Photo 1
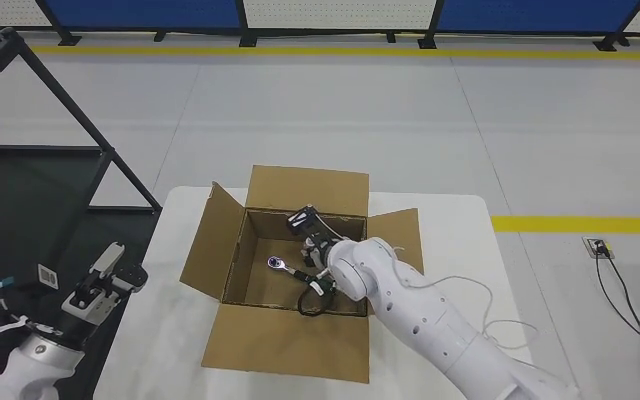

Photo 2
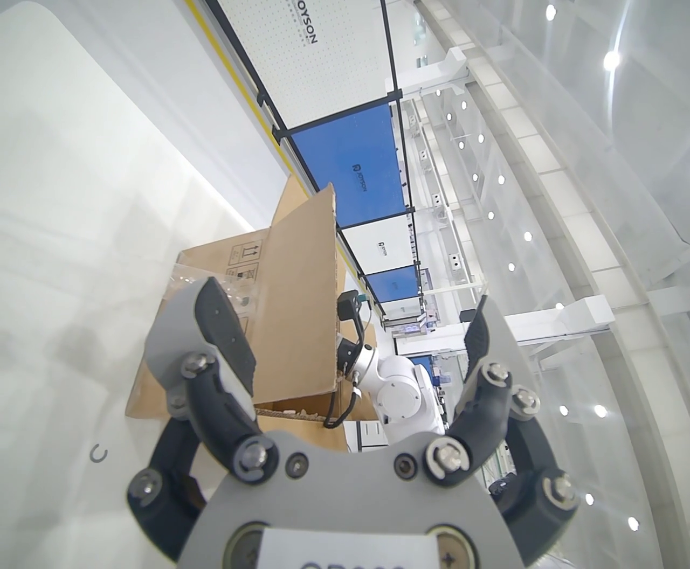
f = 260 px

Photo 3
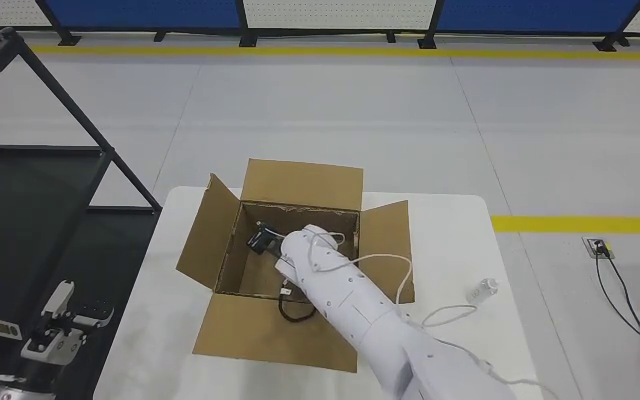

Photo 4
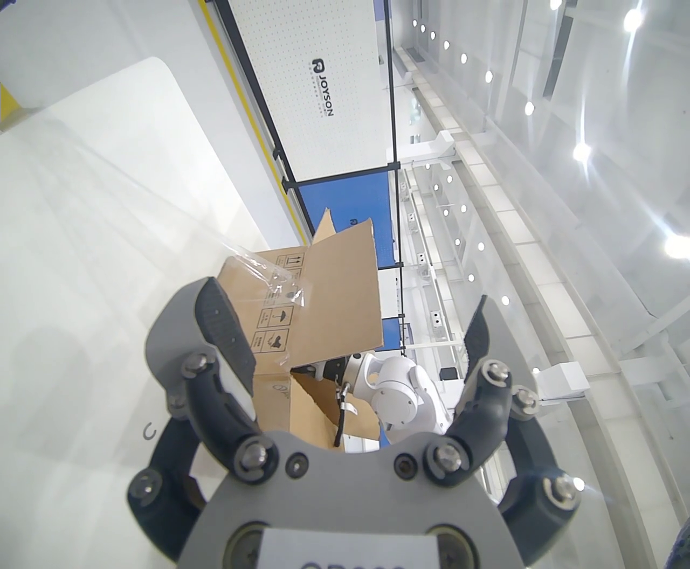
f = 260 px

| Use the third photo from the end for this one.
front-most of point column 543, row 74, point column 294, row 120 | Point column 294, row 120. |
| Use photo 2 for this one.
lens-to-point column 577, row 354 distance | 4.74 m. |
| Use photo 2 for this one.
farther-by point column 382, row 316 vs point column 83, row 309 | 5.76 m. |
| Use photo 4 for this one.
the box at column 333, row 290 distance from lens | 0.35 m. |
